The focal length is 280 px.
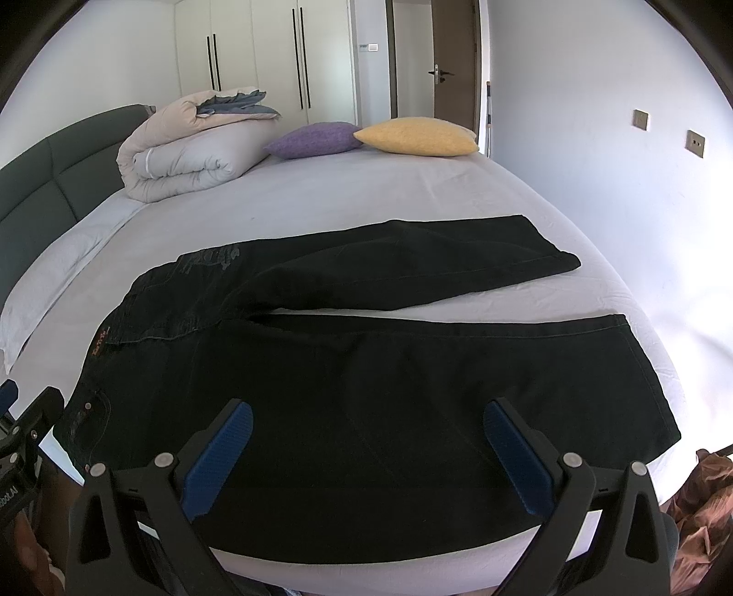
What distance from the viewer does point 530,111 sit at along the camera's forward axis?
1.587 metres

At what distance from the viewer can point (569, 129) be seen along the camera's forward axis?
47.54 inches

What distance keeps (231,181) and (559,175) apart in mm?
2064

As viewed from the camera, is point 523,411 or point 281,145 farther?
point 281,145

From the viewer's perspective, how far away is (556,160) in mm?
1465

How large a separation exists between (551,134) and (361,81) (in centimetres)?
212.9

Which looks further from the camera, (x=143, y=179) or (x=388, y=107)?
(x=388, y=107)

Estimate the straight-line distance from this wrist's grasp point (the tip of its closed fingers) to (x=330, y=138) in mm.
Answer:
1060

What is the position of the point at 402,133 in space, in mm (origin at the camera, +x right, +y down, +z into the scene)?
(126, -618, 797)

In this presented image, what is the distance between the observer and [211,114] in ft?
2.498

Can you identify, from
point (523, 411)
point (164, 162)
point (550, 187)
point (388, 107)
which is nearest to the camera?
point (523, 411)

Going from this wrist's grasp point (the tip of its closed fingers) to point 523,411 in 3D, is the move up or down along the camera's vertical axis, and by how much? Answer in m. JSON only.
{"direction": "down", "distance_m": 0.041}

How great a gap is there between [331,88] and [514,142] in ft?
6.449

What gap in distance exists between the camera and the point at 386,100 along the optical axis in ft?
8.437

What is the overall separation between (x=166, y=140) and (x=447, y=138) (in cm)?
109.0

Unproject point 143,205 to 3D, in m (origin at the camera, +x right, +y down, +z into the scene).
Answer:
(-1.029, -0.516, 0.921)

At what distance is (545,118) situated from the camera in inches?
56.11

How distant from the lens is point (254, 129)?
95.4 cm

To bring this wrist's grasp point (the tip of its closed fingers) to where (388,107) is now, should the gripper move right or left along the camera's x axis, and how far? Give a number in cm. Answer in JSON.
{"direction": "right", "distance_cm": 26.7}

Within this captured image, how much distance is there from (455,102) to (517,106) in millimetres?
783

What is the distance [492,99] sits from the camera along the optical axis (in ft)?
6.940

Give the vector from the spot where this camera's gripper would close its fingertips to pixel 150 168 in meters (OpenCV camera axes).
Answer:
(-0.909, -0.664, 0.674)

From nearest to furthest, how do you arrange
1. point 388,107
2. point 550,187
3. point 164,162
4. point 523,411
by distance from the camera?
point 523,411, point 164,162, point 550,187, point 388,107

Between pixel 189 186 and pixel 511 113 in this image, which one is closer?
pixel 189 186

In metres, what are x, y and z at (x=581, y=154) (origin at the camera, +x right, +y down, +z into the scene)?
(1.403, -1.055, 1.184)

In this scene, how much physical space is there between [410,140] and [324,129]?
352mm

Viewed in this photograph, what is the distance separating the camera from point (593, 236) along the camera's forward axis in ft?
4.149
